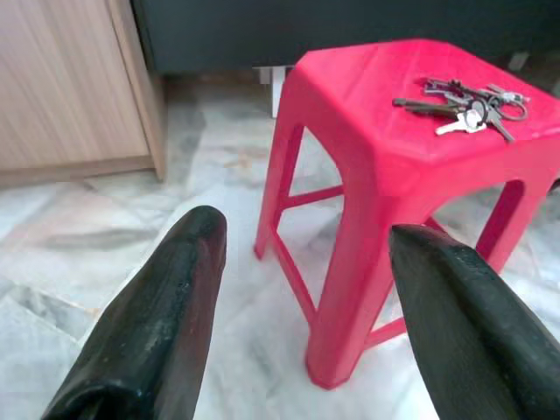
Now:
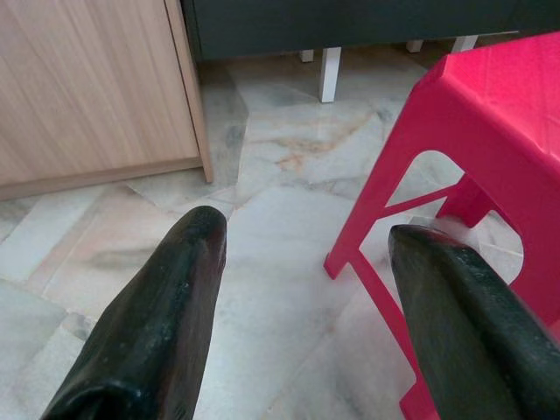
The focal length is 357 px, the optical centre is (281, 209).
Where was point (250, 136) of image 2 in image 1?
[204, 144]
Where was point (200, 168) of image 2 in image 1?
[153, 167]
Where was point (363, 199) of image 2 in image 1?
[269, 177]
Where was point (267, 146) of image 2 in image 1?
[218, 152]
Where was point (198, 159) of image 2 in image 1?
[149, 158]
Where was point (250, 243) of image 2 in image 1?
hidden
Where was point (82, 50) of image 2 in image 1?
[42, 55]
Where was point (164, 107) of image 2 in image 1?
[115, 108]
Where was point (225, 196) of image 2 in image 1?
[174, 192]
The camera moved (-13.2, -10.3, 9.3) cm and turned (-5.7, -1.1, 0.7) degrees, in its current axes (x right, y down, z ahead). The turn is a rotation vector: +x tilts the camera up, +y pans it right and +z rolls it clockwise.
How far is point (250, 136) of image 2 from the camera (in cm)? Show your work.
Same point in image 1: (204, 144)
Lens distortion: small
Corrected for the turn = (204, 144) rotated by (5.7, 1.1, -0.7) degrees = (208, 108)
Disparity in x = 208 − 250 = -42 px
Pixels from centre = 208 − 281 = -73 px
Depth = (focal length × move right − pixels from centre × move ahead) ÷ disparity = (357 × (-13.2) − (-73) × 9.3) ÷ (-42) = (-4712.4 − (-678.9)) ÷ (-42) = -4033.5 ÷ (-42) = 96.0 cm
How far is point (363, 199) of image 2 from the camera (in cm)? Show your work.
Same point in image 1: (269, 177)
Lens distortion: small
Corrected for the turn = (269, 177) rotated by (5.7, 1.1, -0.7) degrees = (275, 141)
Disparity in x = 275 − 363 = -88 px
Pixels from centre = 275 − 281 = -6 px
Depth = (focal length × move right − pixels from centre × move ahead) ÷ disparity = (357 × (-13.2) − (-6) × 9.3) ÷ (-88) = (-4712.4 − (-55.8)) ÷ (-88) = -4656.6 ÷ (-88) = 52.9 cm
